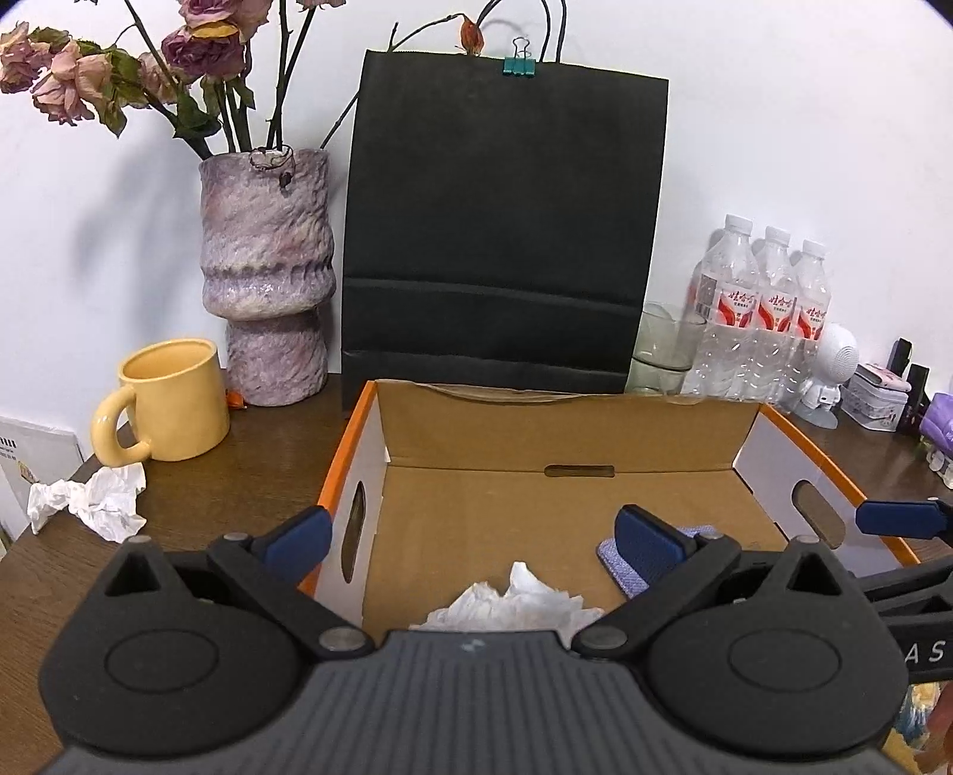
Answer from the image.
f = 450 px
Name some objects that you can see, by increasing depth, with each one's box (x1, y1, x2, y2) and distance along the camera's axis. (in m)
blue-gray cloth: [597, 525, 714, 599], 0.237 m
teal binder clip: [503, 36, 536, 78], 0.283 m
yellow mug: [91, 339, 230, 467], 0.287 m
cardboard box: [302, 381, 916, 641], 0.311 m
textured ceramic vase: [200, 150, 335, 406], 0.325 m
black paper bag: [341, 52, 668, 407], 0.335 m
clear plastic bottle: [691, 215, 759, 397], 0.411 m
clear plastic bottle: [777, 240, 831, 411], 0.411 m
clear drinking glass: [625, 302, 706, 395], 0.419 m
small white fan: [794, 324, 859, 429], 0.427 m
clear plastic bottle: [735, 226, 799, 402], 0.444 m

